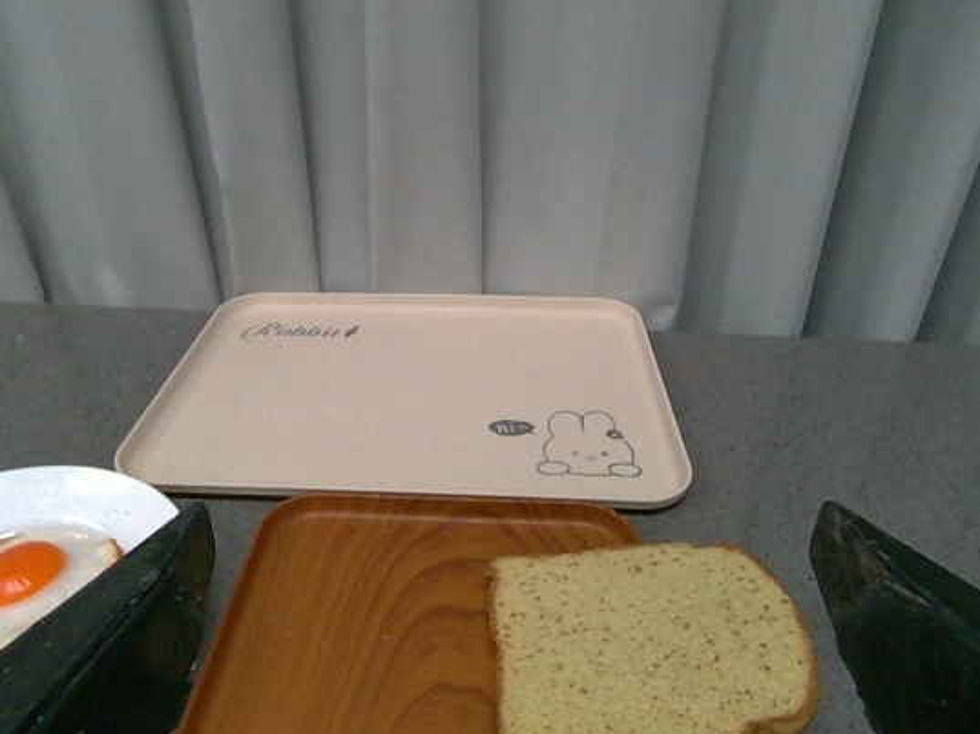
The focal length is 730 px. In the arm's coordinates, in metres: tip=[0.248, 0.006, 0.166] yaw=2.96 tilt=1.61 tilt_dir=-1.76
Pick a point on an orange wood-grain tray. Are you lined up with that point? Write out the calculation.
Orange wood-grain tray: at (356, 643)
Spot straight below the gripper: below the image
Error right in the image: about -0.057 m
Error up in the image: about 0.179 m
Image right, in the arm's axes = (cos(yaw), sin(yaw)) = (cos(2.96), sin(2.96)) = (-0.984, 0.181)
Image up, in the arm's axes = (-sin(yaw), cos(yaw)) = (-0.181, -0.984)
Move = error right * image right + error up * image up = -0.057 * (-0.984, 0.181) + 0.179 * (-0.181, -0.984) = (0.024, -0.186) m
Target = tip + move = (0.248, 0.006) + (0.024, -0.186) = (0.272, -0.180) m
Length of the move = sqrt(0.024^2 + (-0.186)^2) = 0.188 m
Lined up (within 0.02 m)? 0.188 >= 0.02, so no
